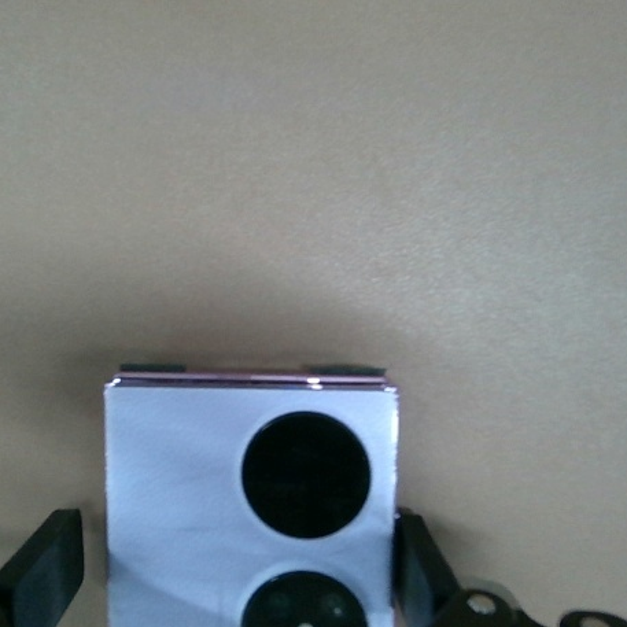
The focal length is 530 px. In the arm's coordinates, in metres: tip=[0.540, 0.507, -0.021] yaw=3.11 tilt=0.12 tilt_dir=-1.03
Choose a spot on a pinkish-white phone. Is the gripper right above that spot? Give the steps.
Pinkish-white phone: pixel (249, 515)
Going straight down, the gripper lands at: (242, 524)
Error right in the picture ≈ 0.006 m
Error up in the picture ≈ 0.014 m
Picture right, in the arm's axes = (cos(yaw), sin(yaw)) = (cos(3.11), sin(3.11)) = (-1.000, 0.032)
Picture up, in the arm's axes = (-sin(yaw), cos(yaw)) = (-0.032, -1.000)
Move = error right · picture right + error up · picture up = 0.006 · (-1.000, 0.032) + 0.014 · (-0.032, -1.000) = (-0.006, -0.014) m
Target = tip + move = (0.540, 0.507) + (-0.006, -0.014) = (0.534, 0.493) m
Distance to move = √((-0.006)² + (-0.014)²) = 0.015 m
Lined up (within 0.02 m)? 0.015 < 0.02, so yes
